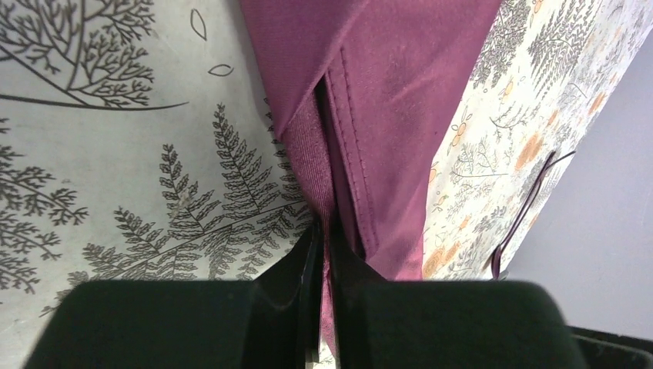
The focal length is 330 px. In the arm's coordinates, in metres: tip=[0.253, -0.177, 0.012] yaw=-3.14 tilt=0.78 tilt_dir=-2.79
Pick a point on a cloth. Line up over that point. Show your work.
Cloth: at (400, 93)
Where the gripper would land: (317, 225)
Offset right in the picture ≈ 0.040 m
Offset up in the picture ≈ 0.054 m
Picture right, in the arm's axes = (cos(yaw), sin(yaw)) = (cos(-3.14), sin(-3.14)) = (-1.000, -0.002)
Picture up, in the arm's axes = (-sin(yaw), cos(yaw)) = (0.002, -1.000)
Move = offset right · picture right + offset up · picture up = 0.040 · (-1.000, -0.002) + 0.054 · (0.002, -1.000) = (-0.040, -0.054) m
Goal = tip + move = (0.253, -0.177) + (-0.040, -0.054) = (0.213, -0.231) m
Length of the move = √((-0.040)² + (-0.054)²) = 0.067 m
Lined up before the move (within 0.02 m)? 0.067 ≥ 0.02, so no
